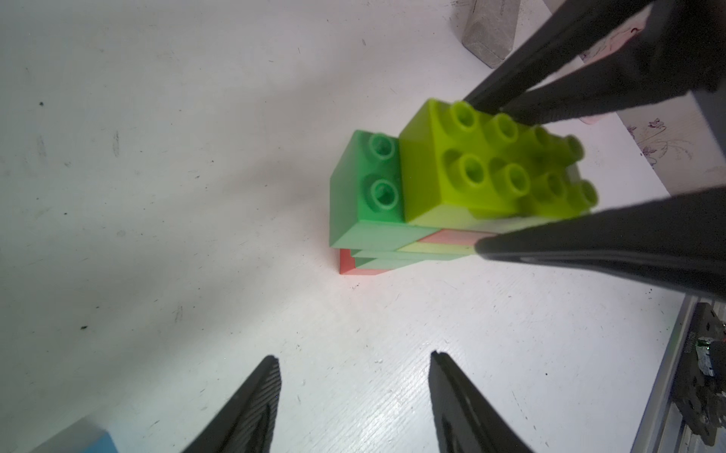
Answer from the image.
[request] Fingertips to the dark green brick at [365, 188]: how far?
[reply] about 6.2 centimetres
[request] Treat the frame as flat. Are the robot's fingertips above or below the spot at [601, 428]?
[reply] above
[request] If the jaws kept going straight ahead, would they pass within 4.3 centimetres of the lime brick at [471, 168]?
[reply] no
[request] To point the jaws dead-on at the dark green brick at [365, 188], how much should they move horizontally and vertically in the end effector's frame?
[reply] 0.2 centimetres to the right and 6.0 centimetres up
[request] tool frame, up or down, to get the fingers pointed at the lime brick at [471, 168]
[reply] up
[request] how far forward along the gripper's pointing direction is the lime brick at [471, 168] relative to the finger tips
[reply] about 1.1 centimetres
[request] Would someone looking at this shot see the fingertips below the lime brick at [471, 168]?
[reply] yes
